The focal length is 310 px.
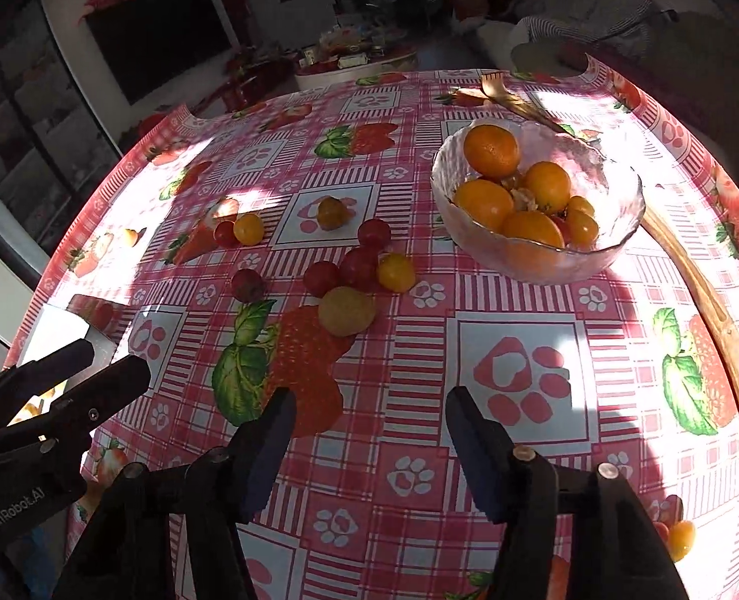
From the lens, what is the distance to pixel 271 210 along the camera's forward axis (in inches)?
9.57

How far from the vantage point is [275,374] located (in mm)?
155

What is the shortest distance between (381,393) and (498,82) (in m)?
0.40

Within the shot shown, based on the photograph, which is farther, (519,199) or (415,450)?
(519,199)

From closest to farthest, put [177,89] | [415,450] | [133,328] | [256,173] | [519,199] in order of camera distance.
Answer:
[415,450]
[519,199]
[133,328]
[256,173]
[177,89]

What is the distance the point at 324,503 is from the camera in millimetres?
113

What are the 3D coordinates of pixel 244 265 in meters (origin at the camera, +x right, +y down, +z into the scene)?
(-0.090, -0.026, 0.210)

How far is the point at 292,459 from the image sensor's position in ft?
0.42

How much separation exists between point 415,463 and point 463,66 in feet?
9.10

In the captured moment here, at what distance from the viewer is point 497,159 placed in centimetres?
15.7

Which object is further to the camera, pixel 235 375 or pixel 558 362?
pixel 235 375

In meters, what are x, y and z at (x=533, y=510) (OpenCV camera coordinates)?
(0.037, 0.046, 0.050)

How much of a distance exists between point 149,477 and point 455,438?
10.1 cm

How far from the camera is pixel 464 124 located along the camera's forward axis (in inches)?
10.74

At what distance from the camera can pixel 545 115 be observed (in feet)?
0.86

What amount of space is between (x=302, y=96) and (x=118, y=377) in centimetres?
51.2

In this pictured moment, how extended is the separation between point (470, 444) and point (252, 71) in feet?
12.24

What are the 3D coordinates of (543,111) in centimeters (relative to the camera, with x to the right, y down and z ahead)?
(20.2, -22.4, 27.2)

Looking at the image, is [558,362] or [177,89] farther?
[177,89]

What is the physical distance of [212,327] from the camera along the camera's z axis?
0.18m

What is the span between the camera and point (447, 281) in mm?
166

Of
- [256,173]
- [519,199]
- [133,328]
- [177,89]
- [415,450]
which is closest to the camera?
[415,450]

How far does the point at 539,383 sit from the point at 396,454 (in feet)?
0.24
